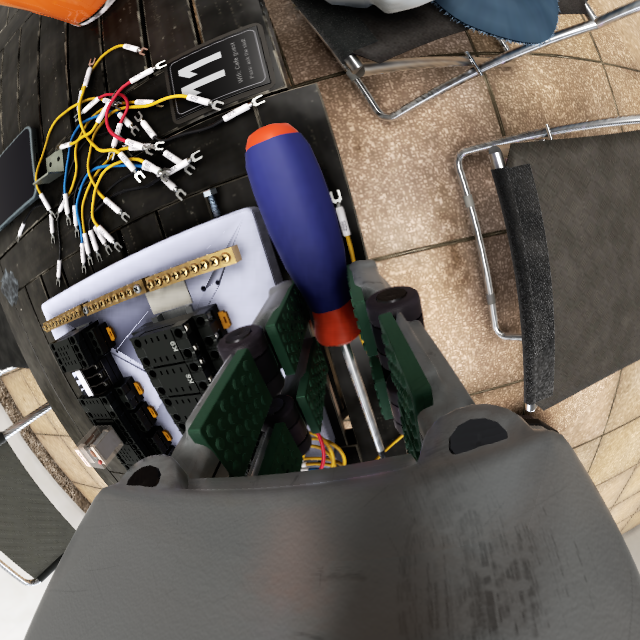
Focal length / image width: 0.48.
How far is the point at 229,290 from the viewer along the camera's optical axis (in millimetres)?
177

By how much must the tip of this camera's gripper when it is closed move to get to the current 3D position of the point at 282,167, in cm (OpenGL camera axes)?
(-2.0, 6.2, 2.9)

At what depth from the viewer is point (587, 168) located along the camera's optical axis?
0.248 metres

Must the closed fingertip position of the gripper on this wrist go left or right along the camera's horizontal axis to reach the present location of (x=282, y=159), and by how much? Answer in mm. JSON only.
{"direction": "left", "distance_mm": 20}

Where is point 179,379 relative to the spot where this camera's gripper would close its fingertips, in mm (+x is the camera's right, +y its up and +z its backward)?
(-92, -28, -42)

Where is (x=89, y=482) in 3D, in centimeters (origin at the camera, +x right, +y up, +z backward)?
(-133.7, -94.2, -125.2)

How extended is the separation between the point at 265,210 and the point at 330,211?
25 millimetres

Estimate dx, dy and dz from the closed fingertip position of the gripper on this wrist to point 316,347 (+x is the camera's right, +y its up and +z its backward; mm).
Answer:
(-8, -5, -13)

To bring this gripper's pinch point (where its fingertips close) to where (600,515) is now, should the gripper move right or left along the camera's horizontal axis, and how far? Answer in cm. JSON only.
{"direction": "right", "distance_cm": 2.2}

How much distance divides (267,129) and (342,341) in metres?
0.091

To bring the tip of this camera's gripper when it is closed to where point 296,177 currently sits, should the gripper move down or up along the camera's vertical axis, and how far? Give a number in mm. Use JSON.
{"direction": "up", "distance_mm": 59}

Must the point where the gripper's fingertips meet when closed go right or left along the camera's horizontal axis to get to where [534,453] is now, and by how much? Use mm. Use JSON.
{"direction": "right", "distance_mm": 18}

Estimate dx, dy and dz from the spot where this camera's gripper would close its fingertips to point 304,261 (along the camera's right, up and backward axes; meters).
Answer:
(-0.013, 0.030, 0.013)

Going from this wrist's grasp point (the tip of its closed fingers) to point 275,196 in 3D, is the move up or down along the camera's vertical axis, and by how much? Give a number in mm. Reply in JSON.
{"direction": "up", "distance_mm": 53}

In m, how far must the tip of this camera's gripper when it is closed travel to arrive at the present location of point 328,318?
0.009

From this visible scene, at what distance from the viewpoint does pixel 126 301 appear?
189 mm

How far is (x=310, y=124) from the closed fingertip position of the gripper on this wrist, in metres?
0.122

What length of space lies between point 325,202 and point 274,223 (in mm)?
21

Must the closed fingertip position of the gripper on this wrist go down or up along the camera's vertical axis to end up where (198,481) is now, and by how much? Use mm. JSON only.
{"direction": "down", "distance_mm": 21}

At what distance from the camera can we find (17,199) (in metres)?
0.173
